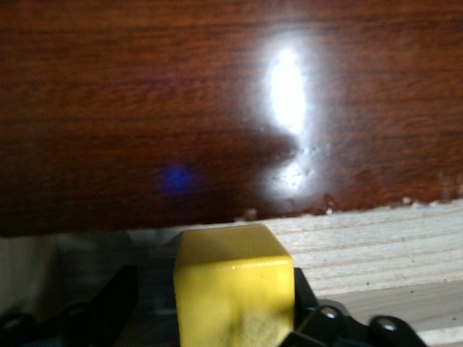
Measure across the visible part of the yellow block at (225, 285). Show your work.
Actual size ≈ 5.2 cm
Edge pixels: (174, 285), (294, 285)
Size in pixels = 294 - 174 = 120 px
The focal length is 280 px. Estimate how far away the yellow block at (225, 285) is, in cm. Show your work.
Distance = focal length * actual size / size in pixels = 280 * 5.2 / 120 = 12.1 cm
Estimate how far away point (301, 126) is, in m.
0.103
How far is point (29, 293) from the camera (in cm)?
13.5
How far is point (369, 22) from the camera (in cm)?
10.1
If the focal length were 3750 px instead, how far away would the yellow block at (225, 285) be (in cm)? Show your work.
Distance = focal length * actual size / size in pixels = 3750 * 5.2 / 120 = 162.5 cm
